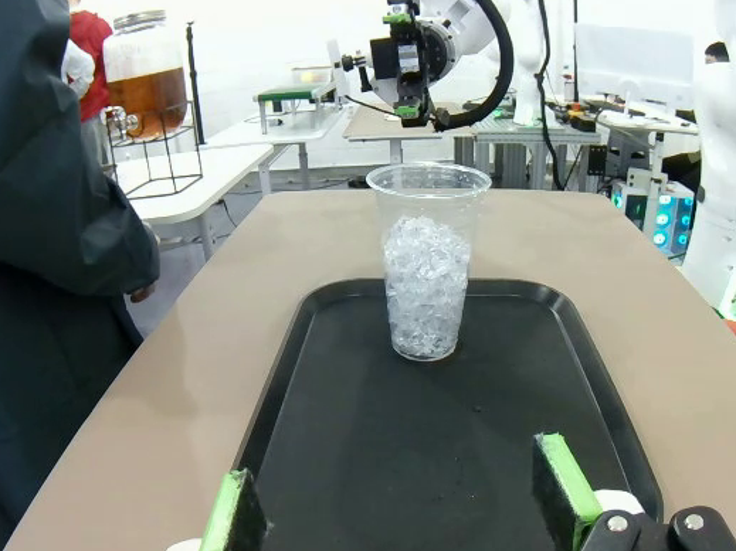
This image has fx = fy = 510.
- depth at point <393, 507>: 11 in
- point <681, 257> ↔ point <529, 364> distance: 106 in
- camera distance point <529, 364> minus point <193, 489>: 4 in
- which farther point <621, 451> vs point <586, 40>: point <586, 40>
